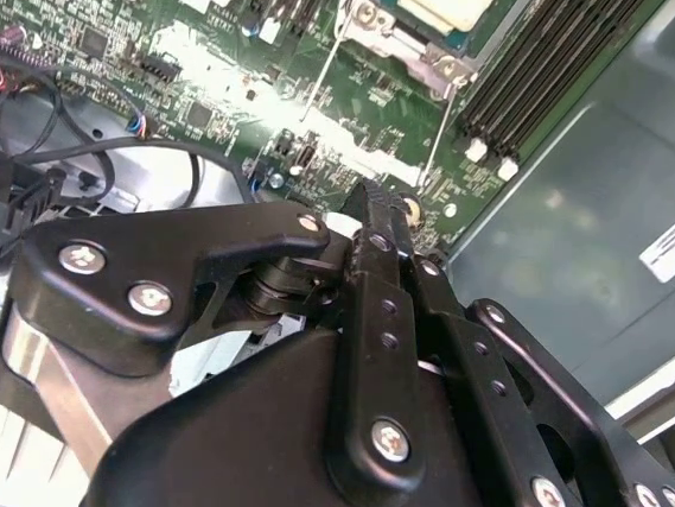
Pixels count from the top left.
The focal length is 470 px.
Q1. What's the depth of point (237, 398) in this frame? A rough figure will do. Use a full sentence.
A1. The scene depth at point (237, 398) is 7 centimeters.

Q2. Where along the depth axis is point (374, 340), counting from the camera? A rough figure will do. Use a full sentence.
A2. The distance between the lens and point (374, 340) is 8 centimeters.

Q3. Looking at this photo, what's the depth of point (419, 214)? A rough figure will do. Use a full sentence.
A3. From the lens, point (419, 214) is about 27 centimeters away.

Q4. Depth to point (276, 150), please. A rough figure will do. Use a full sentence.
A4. From the lens, point (276, 150) is about 25 centimeters away.

